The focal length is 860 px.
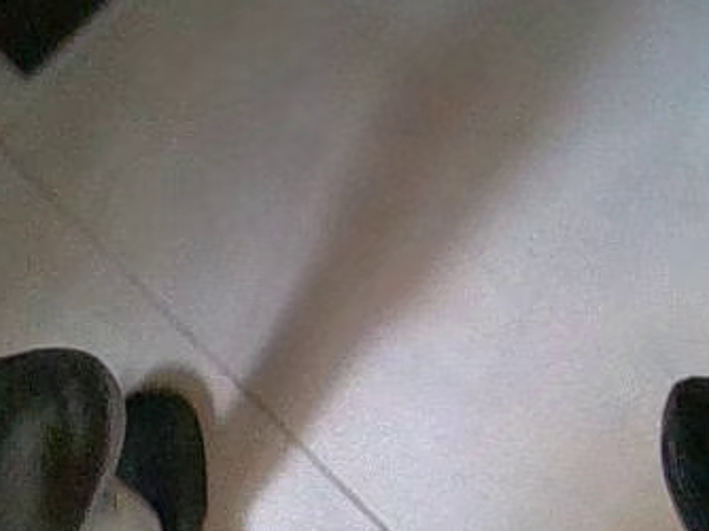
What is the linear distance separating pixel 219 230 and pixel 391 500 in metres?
0.236

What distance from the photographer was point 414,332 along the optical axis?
0.633 meters

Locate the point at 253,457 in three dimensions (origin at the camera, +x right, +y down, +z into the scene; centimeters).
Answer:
(-7.5, 14.2, 62.4)

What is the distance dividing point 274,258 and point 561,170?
21.9 cm

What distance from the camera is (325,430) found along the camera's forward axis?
635 mm

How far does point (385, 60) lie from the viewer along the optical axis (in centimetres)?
63.4

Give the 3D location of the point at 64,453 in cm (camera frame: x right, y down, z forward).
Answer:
(-3.0, 1.9, 8.6)

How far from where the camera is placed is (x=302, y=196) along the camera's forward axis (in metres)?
0.631

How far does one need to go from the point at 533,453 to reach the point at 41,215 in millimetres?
402

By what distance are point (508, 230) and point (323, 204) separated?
13.7cm

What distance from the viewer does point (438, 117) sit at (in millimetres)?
637

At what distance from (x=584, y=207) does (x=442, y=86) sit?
137 mm

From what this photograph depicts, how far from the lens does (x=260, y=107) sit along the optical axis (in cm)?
62.9

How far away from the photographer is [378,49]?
0.634 meters

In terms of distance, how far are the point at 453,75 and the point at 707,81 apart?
0.189 metres

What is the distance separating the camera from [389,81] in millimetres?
634

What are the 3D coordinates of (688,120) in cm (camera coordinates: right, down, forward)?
(24.6, -10.6, 64.9)

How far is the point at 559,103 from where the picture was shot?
0.642 meters
